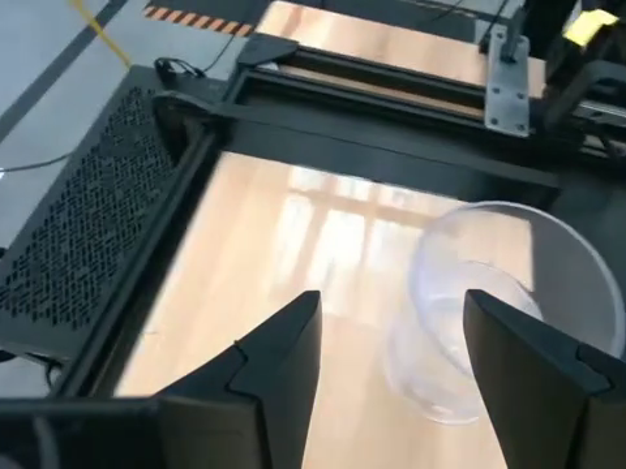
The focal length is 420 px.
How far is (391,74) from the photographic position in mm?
499

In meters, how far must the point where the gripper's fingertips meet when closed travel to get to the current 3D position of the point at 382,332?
0.12

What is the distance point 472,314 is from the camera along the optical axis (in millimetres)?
96

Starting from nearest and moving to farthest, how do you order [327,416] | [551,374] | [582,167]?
[551,374] < [327,416] < [582,167]

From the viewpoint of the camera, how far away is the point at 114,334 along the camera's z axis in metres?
0.34

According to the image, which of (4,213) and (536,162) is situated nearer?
(536,162)

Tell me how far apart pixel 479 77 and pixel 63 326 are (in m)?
0.67

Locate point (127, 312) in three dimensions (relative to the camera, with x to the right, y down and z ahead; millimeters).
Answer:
(-145, 61, 348)

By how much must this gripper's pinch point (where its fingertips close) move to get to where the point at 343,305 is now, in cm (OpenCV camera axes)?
(-0.5, 1.8, 11.7)

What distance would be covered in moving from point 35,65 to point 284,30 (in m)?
1.57

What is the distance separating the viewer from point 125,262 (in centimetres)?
36.7

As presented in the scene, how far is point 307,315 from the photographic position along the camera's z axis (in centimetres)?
8.8

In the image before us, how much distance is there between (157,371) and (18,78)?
6.149 feet

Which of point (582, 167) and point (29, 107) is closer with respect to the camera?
point (582, 167)

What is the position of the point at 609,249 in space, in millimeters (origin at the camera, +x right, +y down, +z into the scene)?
(305, 15, 403)

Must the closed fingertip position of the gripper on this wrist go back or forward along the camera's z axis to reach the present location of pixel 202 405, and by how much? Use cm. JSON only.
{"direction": "back", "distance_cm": 6.5}

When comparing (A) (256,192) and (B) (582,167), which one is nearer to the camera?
(A) (256,192)

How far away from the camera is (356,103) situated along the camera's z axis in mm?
479

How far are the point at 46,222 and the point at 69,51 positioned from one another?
1336 mm

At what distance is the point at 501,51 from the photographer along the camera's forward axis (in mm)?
526

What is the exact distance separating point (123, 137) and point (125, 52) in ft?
3.38

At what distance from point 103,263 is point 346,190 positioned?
0.56 meters

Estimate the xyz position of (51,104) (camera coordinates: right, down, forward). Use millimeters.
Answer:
(-923, -461, 1597)

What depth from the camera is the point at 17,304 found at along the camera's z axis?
0.66m

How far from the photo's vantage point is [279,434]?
69mm

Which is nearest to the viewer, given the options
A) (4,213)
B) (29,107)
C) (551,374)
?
(551,374)

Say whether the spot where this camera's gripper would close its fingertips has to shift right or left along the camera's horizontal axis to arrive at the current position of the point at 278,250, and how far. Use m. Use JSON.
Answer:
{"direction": "left", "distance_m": 0.040}
